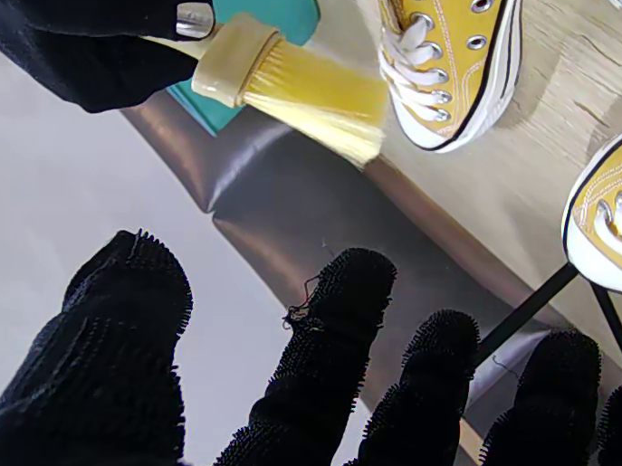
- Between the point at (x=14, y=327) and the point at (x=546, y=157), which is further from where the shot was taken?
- the point at (x=14, y=327)
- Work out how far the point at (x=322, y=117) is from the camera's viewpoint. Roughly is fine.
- 0.21m
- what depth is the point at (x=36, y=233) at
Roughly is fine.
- 0.71m
